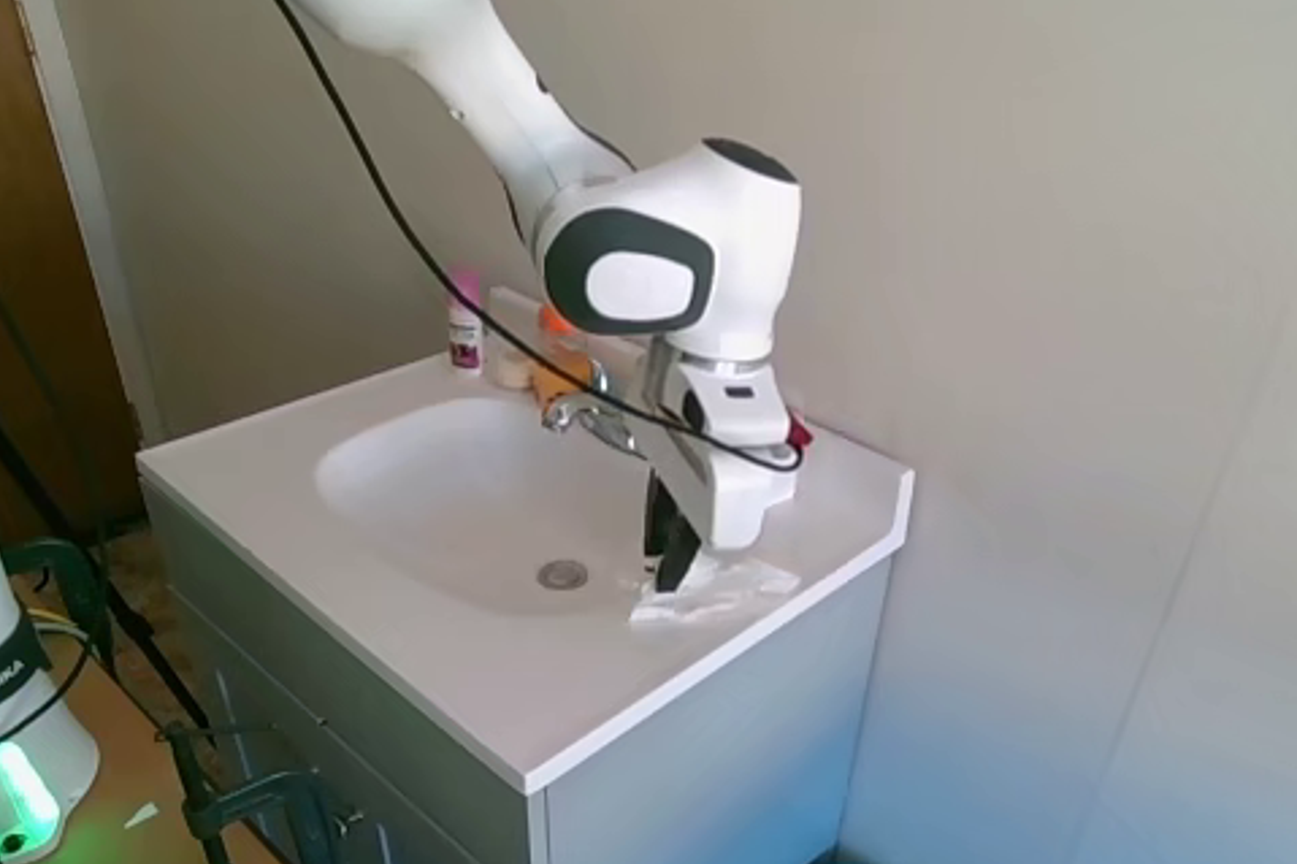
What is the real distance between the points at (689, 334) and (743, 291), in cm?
4.8
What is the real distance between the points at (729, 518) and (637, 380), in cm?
18.2
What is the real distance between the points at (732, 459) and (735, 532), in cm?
5.5
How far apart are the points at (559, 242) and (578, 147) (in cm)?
11.6
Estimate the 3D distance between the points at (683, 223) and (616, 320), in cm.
7.5
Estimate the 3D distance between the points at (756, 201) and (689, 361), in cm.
11.6
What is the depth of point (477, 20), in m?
0.65
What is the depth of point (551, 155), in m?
0.74
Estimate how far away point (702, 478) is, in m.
0.77
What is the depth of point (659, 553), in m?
0.90
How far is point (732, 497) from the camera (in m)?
0.74
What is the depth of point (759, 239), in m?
0.69
